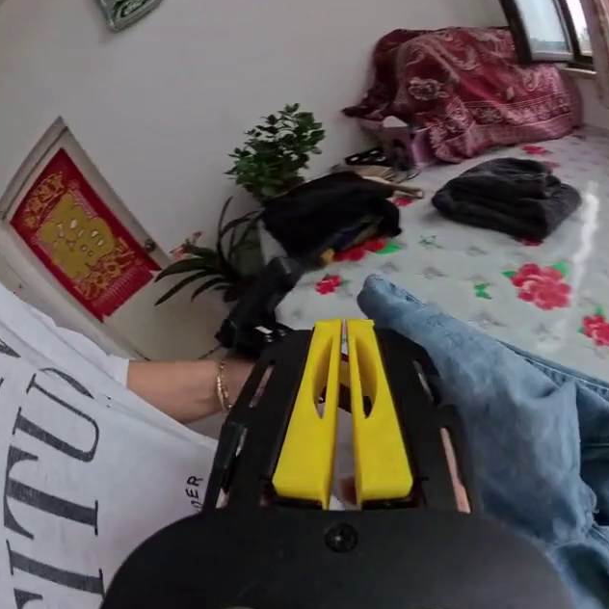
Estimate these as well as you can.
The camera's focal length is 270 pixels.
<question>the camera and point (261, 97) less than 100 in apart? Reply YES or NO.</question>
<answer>YES</answer>
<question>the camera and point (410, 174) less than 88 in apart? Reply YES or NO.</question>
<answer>YES</answer>
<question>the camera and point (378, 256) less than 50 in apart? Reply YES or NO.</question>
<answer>YES</answer>
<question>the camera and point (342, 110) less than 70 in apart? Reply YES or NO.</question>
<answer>YES</answer>
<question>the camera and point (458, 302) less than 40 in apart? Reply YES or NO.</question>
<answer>YES</answer>
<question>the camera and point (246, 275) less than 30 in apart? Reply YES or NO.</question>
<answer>NO</answer>
